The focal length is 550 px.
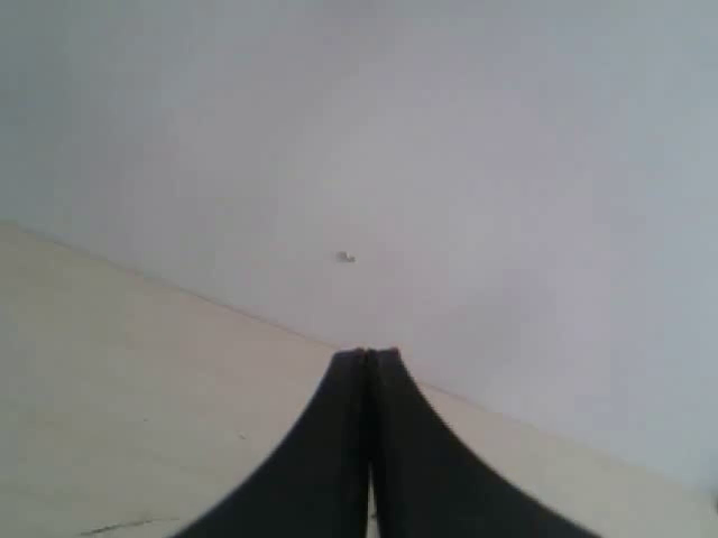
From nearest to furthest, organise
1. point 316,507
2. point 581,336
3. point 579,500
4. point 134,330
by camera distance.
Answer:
point 316,507, point 134,330, point 579,500, point 581,336

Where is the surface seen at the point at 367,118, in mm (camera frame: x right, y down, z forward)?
(11, -137, 601)

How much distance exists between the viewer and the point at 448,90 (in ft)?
1.96

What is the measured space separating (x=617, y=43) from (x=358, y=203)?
325 millimetres

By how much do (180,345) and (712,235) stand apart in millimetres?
667

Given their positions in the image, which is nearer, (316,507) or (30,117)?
(316,507)

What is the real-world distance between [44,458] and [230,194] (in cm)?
32.4

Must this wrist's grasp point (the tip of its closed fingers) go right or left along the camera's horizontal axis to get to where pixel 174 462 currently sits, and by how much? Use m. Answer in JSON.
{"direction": "left", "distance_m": 0.139}

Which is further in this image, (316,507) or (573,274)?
(573,274)

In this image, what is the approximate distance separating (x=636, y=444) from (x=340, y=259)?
57.0 cm

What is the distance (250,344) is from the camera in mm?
631

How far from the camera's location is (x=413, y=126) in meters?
0.61

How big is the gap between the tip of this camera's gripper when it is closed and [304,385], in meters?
0.51

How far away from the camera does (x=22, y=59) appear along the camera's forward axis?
1.738ft

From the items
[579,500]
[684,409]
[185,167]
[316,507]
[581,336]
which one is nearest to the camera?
[316,507]

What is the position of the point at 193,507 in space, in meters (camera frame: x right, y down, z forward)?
(-0.114, 0.184, 0.389)

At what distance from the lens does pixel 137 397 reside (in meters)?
0.46

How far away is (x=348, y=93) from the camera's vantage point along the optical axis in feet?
1.92

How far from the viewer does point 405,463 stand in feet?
0.24

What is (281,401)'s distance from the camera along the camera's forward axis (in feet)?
1.83

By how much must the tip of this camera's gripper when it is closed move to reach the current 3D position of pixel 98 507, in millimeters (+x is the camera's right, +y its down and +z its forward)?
(-165, 135, 234)

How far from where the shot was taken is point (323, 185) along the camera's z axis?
62.7 cm

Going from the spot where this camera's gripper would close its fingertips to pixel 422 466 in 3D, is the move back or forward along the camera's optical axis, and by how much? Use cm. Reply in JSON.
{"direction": "back", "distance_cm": 4.6}

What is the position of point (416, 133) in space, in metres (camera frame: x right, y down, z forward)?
(0.067, -0.123, 0.616)

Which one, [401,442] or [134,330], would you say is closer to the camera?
[401,442]

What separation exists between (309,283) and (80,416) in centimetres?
31.1

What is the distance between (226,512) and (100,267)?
2.045ft
